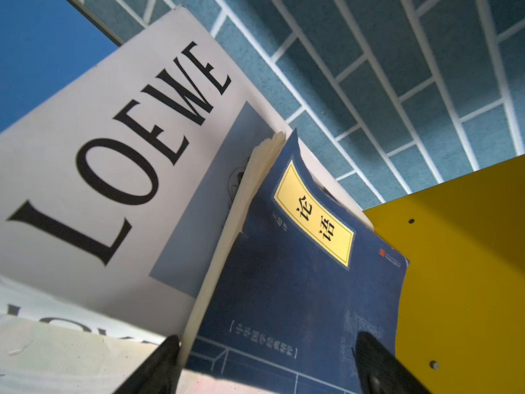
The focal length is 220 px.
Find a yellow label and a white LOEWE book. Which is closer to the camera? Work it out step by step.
Yellow label: at (319, 223), depth ≈ 16.8 cm
White LOEWE book: at (97, 192), depth ≈ 9.3 cm
Comparison: 9.3 < 16.8
Answer: white LOEWE book
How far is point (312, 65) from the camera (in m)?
0.247
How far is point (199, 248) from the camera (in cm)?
11.7
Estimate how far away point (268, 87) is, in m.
0.278
